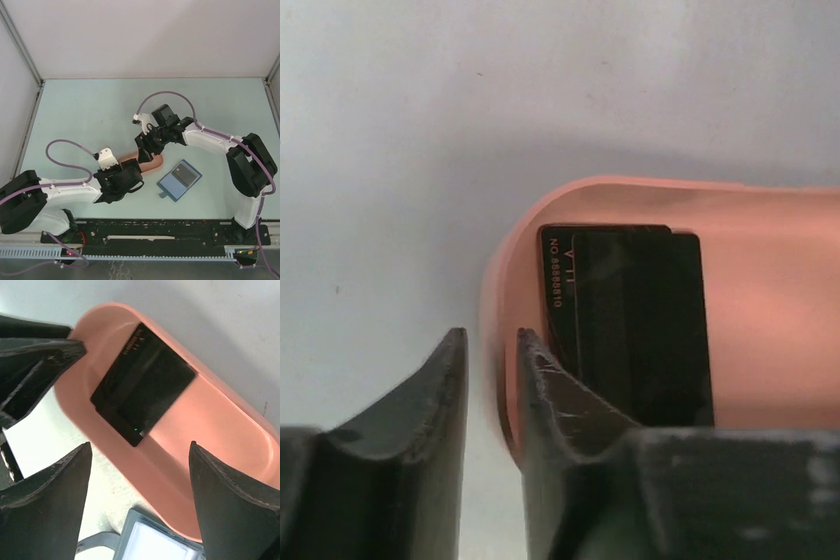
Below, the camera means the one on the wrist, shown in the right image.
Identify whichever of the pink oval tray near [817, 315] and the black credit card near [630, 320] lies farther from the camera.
The pink oval tray sits farther back.
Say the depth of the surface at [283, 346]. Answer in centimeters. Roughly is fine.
About 16 cm.
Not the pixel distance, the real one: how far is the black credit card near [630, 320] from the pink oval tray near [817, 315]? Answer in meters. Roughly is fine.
Around 0.09 m.
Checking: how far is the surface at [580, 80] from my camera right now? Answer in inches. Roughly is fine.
It's 8 in away.
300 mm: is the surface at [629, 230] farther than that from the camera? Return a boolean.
False
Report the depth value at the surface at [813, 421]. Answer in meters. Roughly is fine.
The surface at [813, 421] sits about 0.22 m away.
